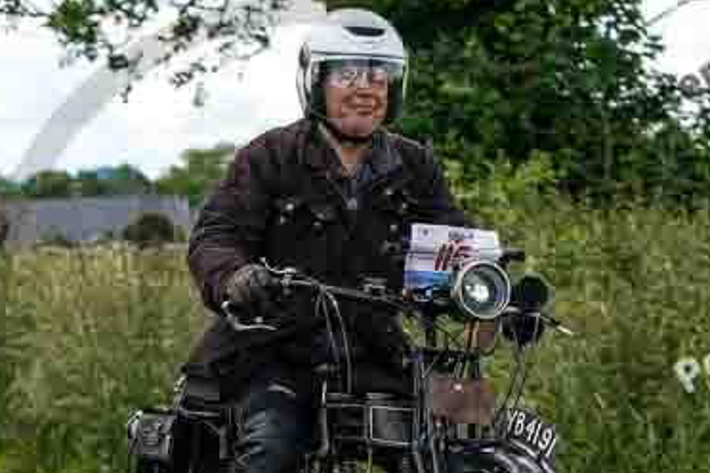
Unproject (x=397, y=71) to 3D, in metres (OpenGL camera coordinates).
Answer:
(0.14, 0.54, -7.51)

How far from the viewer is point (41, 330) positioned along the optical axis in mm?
18362

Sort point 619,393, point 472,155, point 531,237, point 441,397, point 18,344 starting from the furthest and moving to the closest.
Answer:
1. point 472,155
2. point 18,344
3. point 531,237
4. point 619,393
5. point 441,397

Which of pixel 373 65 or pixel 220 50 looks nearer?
pixel 373 65

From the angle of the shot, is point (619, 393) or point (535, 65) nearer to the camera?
point (619, 393)

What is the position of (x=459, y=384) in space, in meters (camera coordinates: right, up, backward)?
(0.32, -0.45, -6.96)

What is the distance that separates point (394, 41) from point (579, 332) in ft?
19.3

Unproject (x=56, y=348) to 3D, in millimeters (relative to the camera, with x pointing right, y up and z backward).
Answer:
(-2330, -870, -17876)

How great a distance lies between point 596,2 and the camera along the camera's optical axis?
79.8ft

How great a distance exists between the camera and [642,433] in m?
12.6

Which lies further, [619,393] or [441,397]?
[619,393]

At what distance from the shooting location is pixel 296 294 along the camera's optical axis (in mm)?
7324

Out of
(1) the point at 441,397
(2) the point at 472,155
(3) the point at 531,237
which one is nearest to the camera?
(1) the point at 441,397

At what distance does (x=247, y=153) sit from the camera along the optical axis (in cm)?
756

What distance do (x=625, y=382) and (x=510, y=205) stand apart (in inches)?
218

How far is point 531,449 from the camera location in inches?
265

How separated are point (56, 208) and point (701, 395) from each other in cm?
2605

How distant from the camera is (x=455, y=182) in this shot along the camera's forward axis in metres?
21.3

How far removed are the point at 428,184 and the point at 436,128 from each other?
648 inches

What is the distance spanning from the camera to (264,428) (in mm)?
7306

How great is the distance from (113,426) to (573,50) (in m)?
8.84

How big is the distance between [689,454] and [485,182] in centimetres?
952

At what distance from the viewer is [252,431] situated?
289 inches
